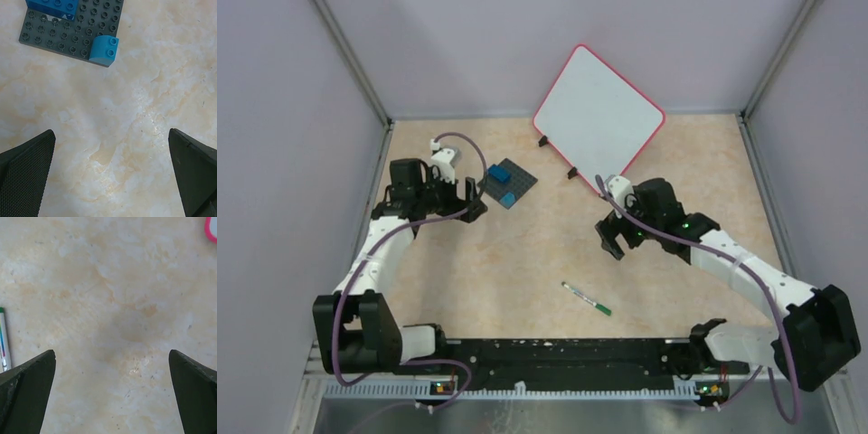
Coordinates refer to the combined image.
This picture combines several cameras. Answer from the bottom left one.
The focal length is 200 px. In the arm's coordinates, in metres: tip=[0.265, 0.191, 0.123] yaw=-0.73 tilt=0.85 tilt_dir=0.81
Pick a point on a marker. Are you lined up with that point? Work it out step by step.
Marker: at (1, 344)
Where the gripper would land if it went straight down: (111, 341)
Offset right in the picture ~ -0.139 m
Offset up in the picture ~ -0.004 m
Picture right, in the arm's axes = (cos(yaw), sin(yaw)) = (cos(-0.73), sin(-0.73)) = (0.745, -0.667)
Picture up, in the arm's axes = (-sin(yaw), cos(yaw)) = (0.667, 0.745)
Move = offset right * picture right + offset up * picture up = -0.139 * (0.745, -0.667) + (-0.004) * (0.667, 0.745) = (-0.106, 0.090) m
Target = tip + move = (0.265, 0.191) + (-0.106, 0.090) = (0.159, 0.281) m
Distance to move = sqrt((-0.106)**2 + 0.090**2) = 0.139 m
Lined up (within 0.02 m)? 0.139 >= 0.02, so no
